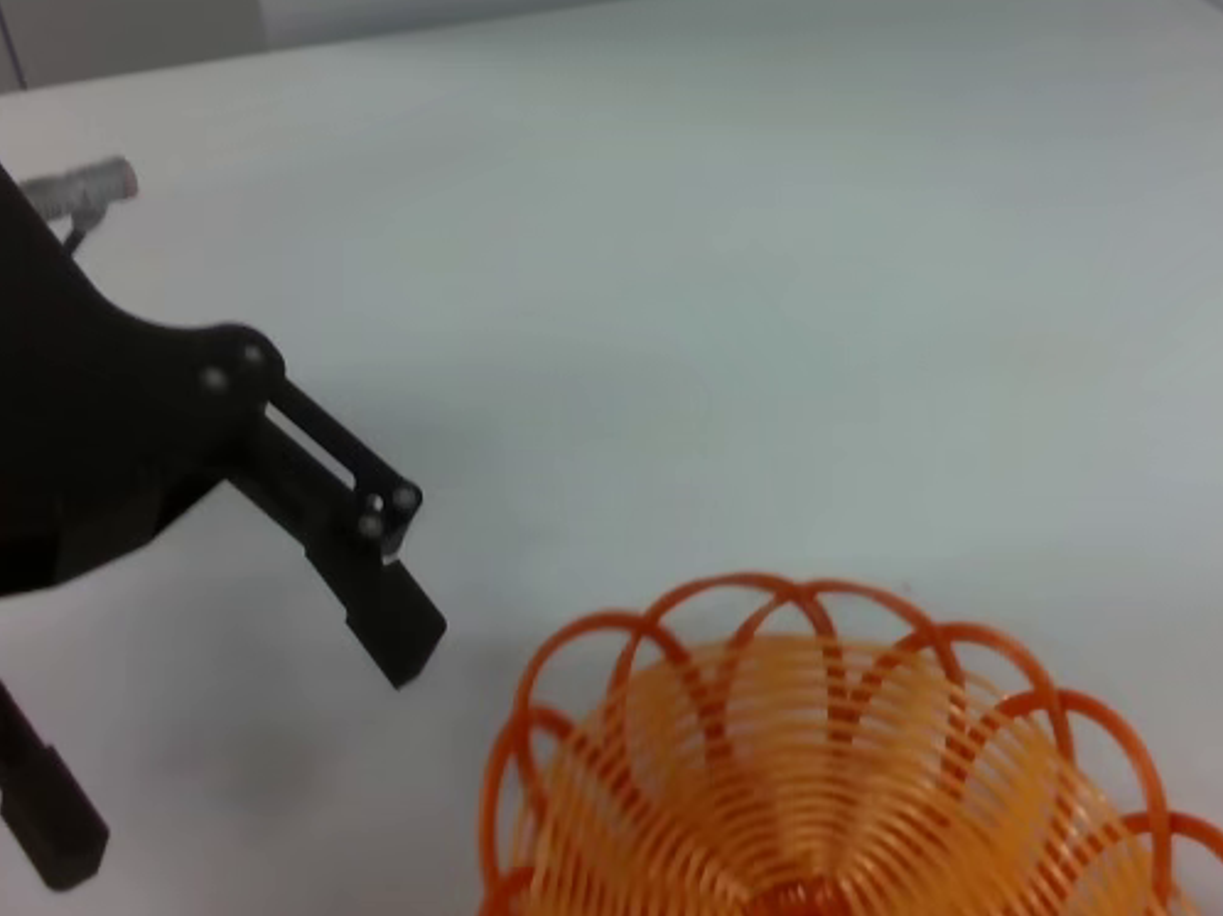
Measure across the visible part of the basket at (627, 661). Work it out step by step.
Actual size ≈ 11.8 cm
Edge pixels: (489, 758), (1150, 758)
Size in the image = 1150 - 489 = 661 px
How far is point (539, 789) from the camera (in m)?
0.276
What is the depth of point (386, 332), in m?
0.474
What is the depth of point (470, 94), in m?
0.620
